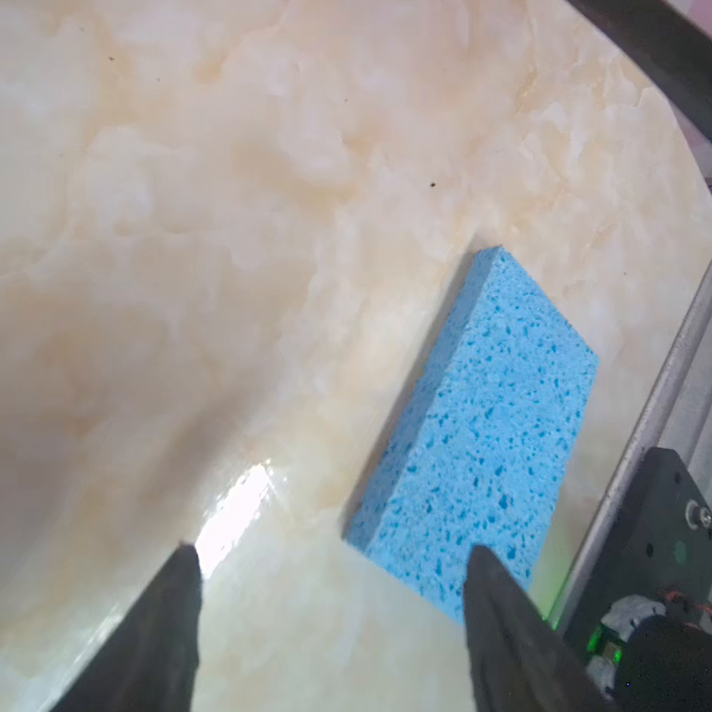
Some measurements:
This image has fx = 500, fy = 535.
Prompt: Quick question, how long is the light-blue sponge at (469, 473)? In centimetres, please.
Response: 11.7

